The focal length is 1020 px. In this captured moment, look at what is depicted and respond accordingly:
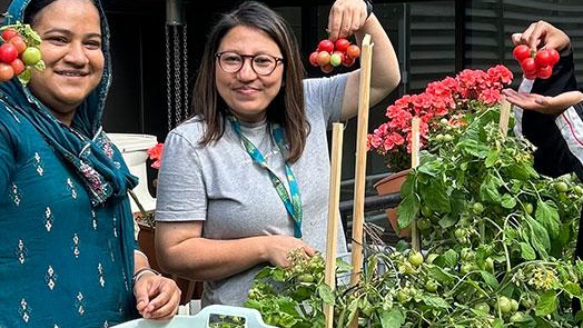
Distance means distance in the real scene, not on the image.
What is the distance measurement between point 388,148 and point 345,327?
2774 mm

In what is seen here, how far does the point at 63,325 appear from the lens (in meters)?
2.09

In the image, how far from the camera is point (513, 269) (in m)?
2.28

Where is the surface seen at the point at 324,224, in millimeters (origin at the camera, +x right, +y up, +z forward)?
(83, -152, 2599)

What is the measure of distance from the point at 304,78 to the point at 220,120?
0.26 meters

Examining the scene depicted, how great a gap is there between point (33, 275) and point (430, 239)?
98cm

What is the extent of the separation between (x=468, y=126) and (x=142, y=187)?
1.85 meters

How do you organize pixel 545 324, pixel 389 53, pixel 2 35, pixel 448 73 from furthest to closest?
pixel 448 73
pixel 389 53
pixel 545 324
pixel 2 35

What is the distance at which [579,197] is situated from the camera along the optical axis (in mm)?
2701

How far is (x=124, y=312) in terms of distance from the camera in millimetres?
2246

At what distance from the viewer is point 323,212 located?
2602mm

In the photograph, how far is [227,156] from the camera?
8.24 ft

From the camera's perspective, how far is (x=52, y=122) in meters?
2.12

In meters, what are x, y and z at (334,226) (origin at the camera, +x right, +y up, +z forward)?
(0.09, -0.12, 2.04)

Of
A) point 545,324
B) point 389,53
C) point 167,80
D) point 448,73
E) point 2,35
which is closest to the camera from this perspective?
point 2,35

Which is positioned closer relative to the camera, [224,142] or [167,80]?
[224,142]

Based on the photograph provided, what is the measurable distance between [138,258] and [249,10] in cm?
67

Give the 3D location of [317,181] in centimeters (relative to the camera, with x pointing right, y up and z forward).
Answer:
(7, -5, 259)

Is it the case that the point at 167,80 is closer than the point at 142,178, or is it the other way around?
the point at 142,178

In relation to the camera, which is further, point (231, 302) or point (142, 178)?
point (142, 178)

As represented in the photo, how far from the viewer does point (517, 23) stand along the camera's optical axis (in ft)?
25.0

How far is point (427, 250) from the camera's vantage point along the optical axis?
2.50 metres

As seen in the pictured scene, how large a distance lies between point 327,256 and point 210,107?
0.63 metres
